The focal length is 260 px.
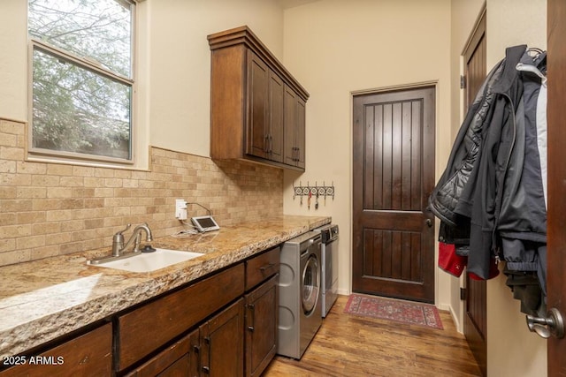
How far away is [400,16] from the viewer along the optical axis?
302 cm

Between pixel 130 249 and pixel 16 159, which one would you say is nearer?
pixel 16 159

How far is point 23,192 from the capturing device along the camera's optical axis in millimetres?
1112

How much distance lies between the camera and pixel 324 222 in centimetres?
293

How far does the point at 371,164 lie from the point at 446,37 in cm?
156

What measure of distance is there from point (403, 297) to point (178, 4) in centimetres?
350

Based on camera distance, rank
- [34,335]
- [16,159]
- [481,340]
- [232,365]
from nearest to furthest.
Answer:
[34,335] → [16,159] → [232,365] → [481,340]

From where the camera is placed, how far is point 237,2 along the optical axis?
8.42ft

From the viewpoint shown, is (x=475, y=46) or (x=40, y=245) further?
(x=475, y=46)

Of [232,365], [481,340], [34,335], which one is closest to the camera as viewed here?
[34,335]

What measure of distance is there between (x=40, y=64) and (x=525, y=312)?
2303mm

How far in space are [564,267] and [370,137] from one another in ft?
9.04

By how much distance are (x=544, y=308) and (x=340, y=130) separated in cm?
258

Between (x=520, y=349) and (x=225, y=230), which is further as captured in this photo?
(x=225, y=230)

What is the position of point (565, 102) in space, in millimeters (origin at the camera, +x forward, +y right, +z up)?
(542, 578, 176)

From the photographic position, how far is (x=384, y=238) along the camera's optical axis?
3.09 metres

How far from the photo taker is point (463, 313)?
2.28m

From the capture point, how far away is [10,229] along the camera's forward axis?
108cm

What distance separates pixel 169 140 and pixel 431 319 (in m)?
2.82

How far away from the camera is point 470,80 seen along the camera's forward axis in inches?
83.7

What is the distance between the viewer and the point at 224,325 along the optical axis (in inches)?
50.4

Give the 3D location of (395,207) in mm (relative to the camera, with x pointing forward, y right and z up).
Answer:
(3043, 1296, -213)

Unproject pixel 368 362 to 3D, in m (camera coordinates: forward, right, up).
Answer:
(1.89, 0.61, -1.25)
